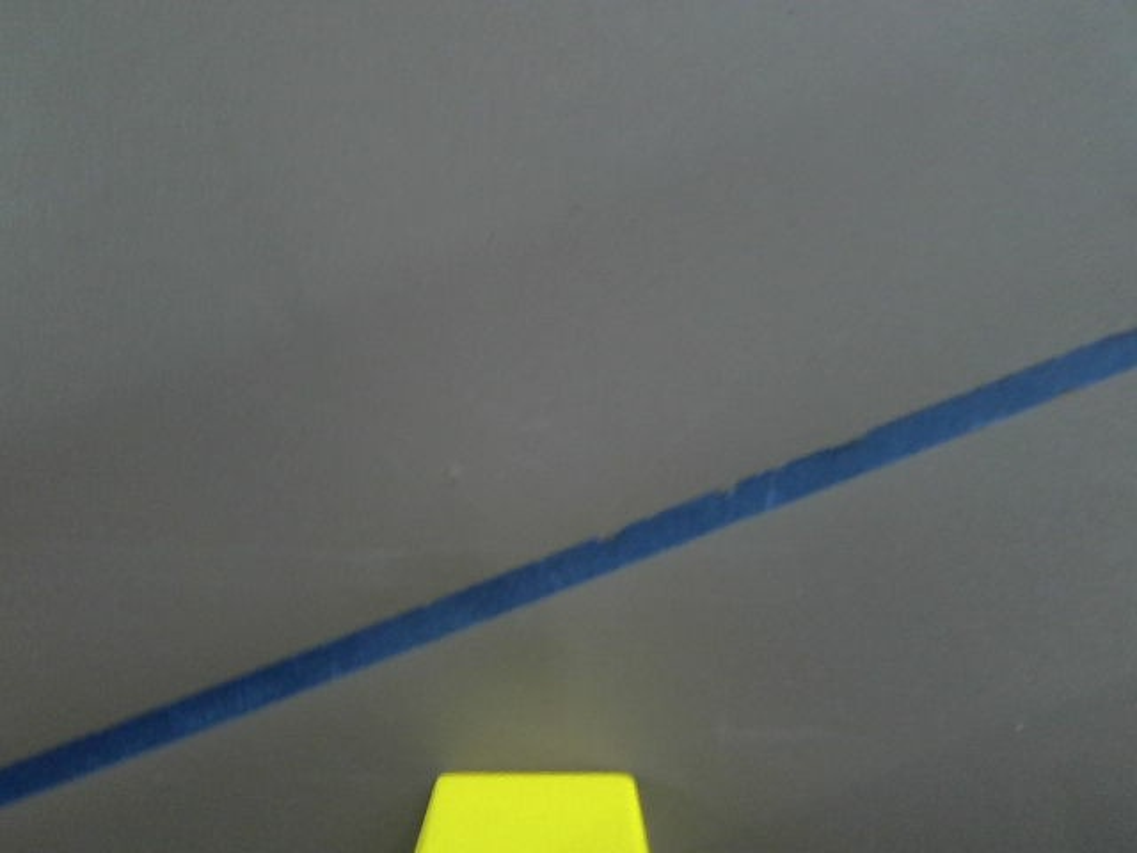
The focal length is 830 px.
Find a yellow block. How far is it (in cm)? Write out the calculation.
Position in the image: (484, 813)
Opposite edges: (427, 813), (640, 813)
Size in pixels = 640 - 427 = 213 px
True size ≈ 4.9 cm
Depth = focal length * true size / size in pixels = 830 * 4.9 / 213 = 19.1 cm
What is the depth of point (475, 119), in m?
0.20
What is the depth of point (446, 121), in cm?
19.5
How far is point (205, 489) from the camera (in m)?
0.20
